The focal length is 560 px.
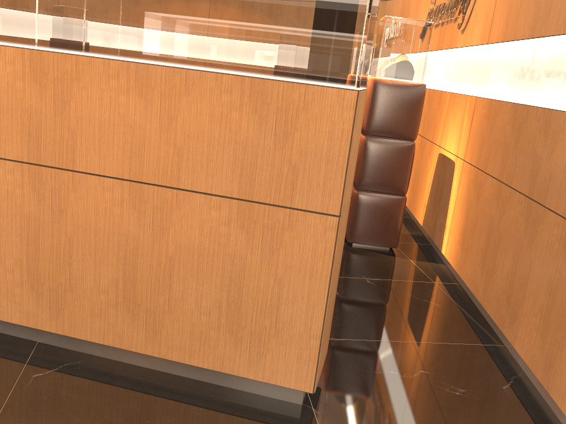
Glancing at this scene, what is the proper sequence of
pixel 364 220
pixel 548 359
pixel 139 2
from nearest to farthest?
pixel 139 2, pixel 548 359, pixel 364 220

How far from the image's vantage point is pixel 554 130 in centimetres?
307

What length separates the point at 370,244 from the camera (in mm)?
5075

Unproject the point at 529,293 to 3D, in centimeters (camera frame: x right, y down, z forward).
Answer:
(136, 45, 313)

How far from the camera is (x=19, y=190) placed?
2.63m

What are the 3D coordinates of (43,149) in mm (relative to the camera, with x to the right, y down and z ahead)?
(-1093, -287, 2552)

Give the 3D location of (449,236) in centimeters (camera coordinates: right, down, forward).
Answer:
(139, 21, 472)

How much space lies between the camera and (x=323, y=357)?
107 inches

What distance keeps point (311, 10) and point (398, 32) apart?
270 centimetres

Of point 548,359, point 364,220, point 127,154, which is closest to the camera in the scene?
point 127,154

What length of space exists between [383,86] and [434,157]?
3.82ft

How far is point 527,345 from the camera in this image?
3.08 metres

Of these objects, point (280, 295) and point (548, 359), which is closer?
point (280, 295)

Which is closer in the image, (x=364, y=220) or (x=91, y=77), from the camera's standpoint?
(x=91, y=77)

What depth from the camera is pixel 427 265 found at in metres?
4.85

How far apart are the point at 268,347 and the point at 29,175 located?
136 cm

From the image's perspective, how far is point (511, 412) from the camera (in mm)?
2782

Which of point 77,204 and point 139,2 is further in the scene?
point 77,204

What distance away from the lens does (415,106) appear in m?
4.75

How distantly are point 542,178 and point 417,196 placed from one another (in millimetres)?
2892

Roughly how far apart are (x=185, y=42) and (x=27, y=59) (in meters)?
0.75

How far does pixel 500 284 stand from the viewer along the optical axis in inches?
139

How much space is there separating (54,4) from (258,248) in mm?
1367
